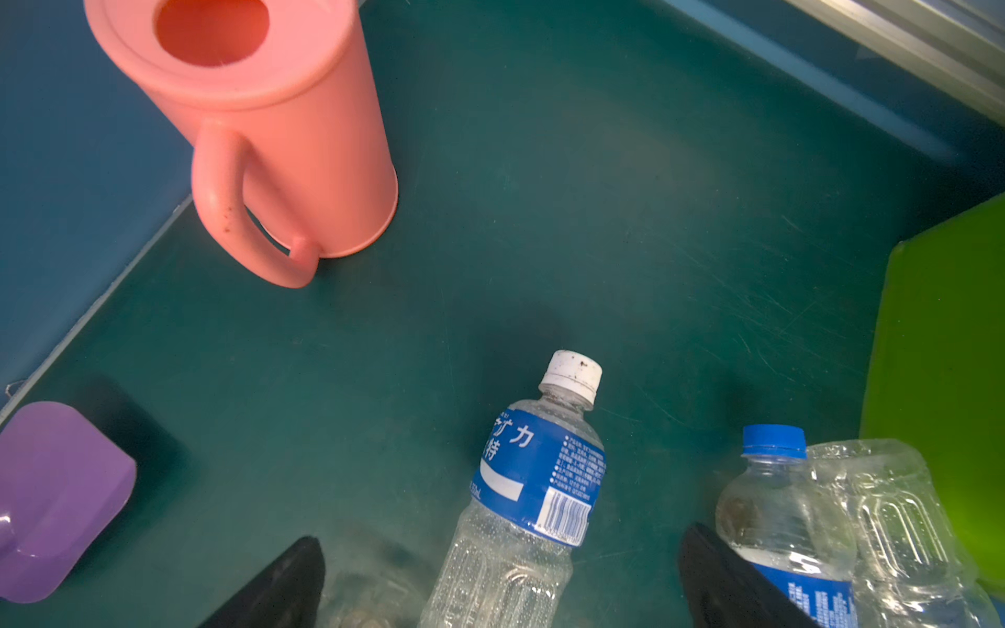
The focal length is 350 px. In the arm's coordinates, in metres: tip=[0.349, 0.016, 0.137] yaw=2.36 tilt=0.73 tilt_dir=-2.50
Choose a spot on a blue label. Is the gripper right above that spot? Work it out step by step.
Blue label: at (538, 478)
Spot straight below the gripper: (465, 483)
Gap right in the picture ≈ 0.030 m
Gap up in the picture ≈ 0.008 m
Picture right, in the arm's axes = (cos(yaw), sin(yaw)) = (cos(2.36), sin(2.36)) = (-0.710, 0.704)
Picture up, in the arm's axes = (-sin(yaw), cos(yaw)) = (-0.704, -0.710)
Move = gap right * picture right + gap up * picture up = 0.030 * (-0.710, 0.704) + 0.008 * (-0.704, -0.710) = (-0.027, 0.015) m
Target = tip + move = (0.349, 0.016) + (-0.027, 0.015) = (0.322, 0.031) m
Length of the move = sqrt((-0.027)^2 + 0.015^2) = 0.031 m
Lined up (within 0.02 m)? 0.031 >= 0.02, so no
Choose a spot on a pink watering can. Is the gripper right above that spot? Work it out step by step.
Pink watering can: at (272, 136)
Spot straight below the gripper: (465, 483)
Gap right in the picture ≈ -0.084 m
Gap up in the picture ≈ 0.134 m
Picture right, in the arm's axes = (cos(yaw), sin(yaw)) = (cos(2.36), sin(2.36)) = (-0.710, 0.704)
Picture up, in the arm's axes = (-sin(yaw), cos(yaw)) = (-0.704, -0.710)
Move = gap right * picture right + gap up * picture up = -0.084 * (-0.710, 0.704) + 0.134 * (-0.704, -0.710) = (-0.035, -0.154) m
Target = tip + move = (0.349, 0.016) + (-0.035, -0.154) = (0.314, -0.138) m
Length of the move = sqrt((-0.035)^2 + (-0.154)^2) = 0.158 m
Lined up (within 0.02 m)? 0.158 >= 0.02, so no
